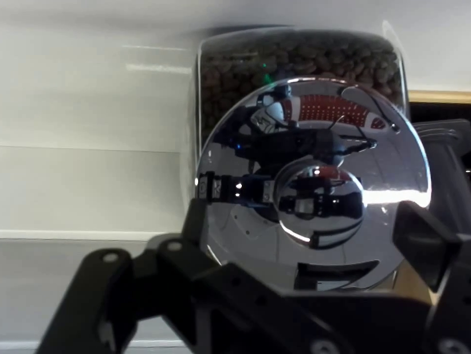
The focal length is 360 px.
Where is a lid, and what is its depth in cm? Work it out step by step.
Pixel: (311, 166)
Opposite edges: (196, 183), (430, 183)
Size in pixels = 430 - 196 = 234 px
Real size: about 12.4 cm
Distance from the camera = focal length * real size / size in pixels = 360 * 12.4 / 234 = 19.1 cm
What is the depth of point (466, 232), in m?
0.304
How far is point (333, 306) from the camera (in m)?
0.093
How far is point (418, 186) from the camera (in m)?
0.192
